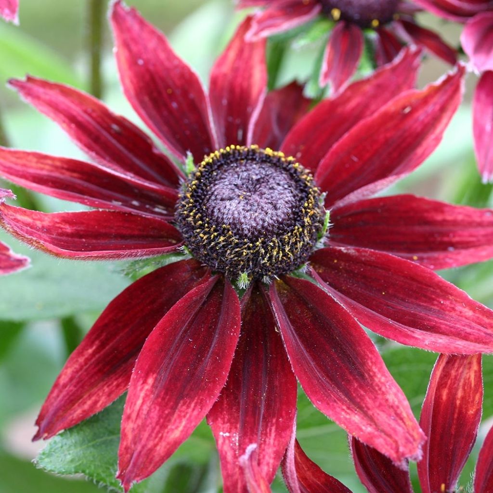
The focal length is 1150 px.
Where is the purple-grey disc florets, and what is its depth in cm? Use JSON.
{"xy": [251, 213], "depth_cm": 15.7}
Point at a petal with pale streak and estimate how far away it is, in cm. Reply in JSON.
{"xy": [343, 369], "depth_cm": 14.9}
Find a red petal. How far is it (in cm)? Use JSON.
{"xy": [178, 376], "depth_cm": 14.5}
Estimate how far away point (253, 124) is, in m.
0.176
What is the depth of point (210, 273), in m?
0.159
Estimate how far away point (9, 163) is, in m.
0.154
